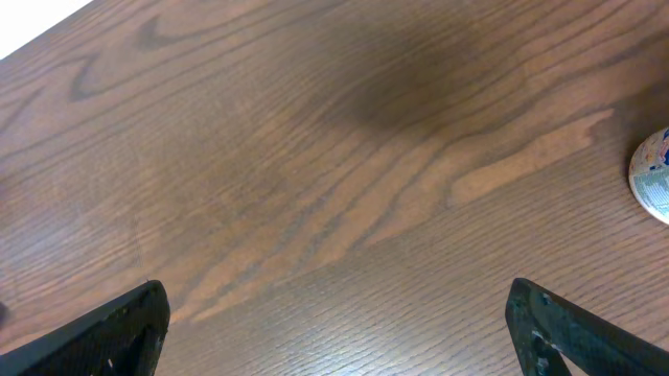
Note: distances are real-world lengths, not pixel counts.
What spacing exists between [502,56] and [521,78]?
22mm

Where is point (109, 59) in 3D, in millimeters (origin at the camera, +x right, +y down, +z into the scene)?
(-228, -131, 345)

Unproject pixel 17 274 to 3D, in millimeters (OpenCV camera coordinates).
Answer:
(-307, 86, 328)

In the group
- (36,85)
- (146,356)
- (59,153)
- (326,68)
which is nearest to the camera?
(146,356)

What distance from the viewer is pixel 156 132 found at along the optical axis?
0.316 metres

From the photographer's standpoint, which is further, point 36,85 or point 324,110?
point 36,85

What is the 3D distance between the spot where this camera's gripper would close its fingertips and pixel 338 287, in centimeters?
16.3

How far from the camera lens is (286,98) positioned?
28.8cm

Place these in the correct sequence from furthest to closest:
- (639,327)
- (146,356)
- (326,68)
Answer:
(326,68) → (639,327) → (146,356)

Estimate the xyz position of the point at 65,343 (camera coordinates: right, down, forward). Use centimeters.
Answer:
(-4.9, 2.9, 6.2)

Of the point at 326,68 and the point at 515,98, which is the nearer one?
the point at 515,98

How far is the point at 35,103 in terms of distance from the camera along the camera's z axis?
0.360 metres

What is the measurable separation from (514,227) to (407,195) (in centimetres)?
7.5

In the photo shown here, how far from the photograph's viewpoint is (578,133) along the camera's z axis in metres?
0.229

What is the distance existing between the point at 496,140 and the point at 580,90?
2.58 inches

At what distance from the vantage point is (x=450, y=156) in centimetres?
24.8

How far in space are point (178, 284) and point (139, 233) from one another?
62mm

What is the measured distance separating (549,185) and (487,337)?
0.111 meters

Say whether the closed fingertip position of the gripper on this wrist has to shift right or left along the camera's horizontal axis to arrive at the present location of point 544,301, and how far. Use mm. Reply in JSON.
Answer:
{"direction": "right", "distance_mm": 51}

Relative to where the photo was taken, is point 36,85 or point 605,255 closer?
point 605,255

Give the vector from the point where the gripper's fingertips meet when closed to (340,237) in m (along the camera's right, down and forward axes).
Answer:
(0.007, 0.004, 0.163)

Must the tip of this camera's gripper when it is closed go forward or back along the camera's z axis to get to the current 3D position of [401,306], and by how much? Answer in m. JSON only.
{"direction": "forward", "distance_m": 0.145}

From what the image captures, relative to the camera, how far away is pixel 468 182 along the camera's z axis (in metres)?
0.242

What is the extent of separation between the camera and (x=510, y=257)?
228 millimetres

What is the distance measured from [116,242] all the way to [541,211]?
349mm

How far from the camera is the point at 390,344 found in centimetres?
23.7

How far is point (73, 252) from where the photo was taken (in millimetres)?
316
